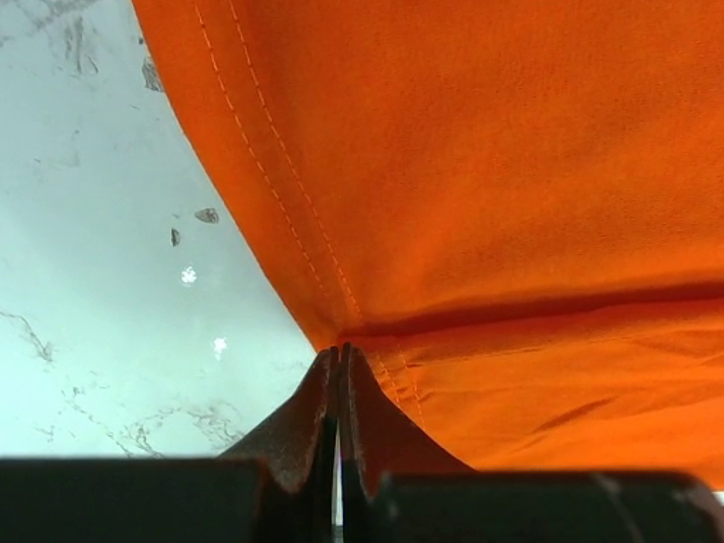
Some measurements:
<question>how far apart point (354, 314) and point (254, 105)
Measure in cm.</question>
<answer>Roughly 6.2 cm</answer>
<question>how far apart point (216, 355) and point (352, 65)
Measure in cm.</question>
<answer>Roughly 10.0 cm</answer>
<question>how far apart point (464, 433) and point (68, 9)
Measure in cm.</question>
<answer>Roughly 16.1 cm</answer>
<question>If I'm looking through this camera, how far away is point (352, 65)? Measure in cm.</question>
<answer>Roughly 10.5 cm</answer>
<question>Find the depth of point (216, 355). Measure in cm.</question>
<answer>Roughly 16.8 cm</answer>
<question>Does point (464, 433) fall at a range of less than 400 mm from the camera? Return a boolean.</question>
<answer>True</answer>
